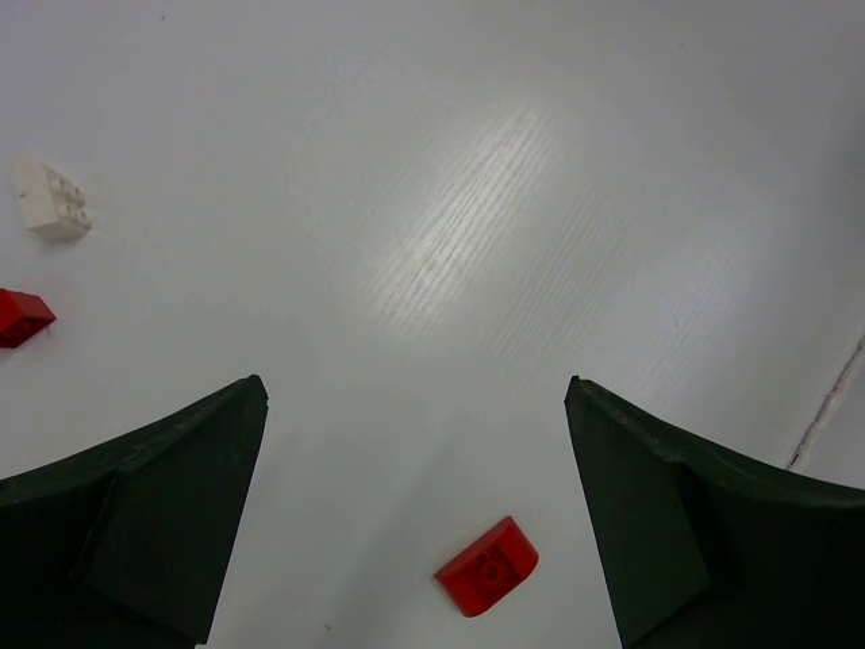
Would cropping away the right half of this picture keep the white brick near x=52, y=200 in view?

yes

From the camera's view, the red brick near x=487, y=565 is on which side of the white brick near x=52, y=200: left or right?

right

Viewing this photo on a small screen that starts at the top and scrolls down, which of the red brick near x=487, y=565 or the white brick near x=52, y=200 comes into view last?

the red brick

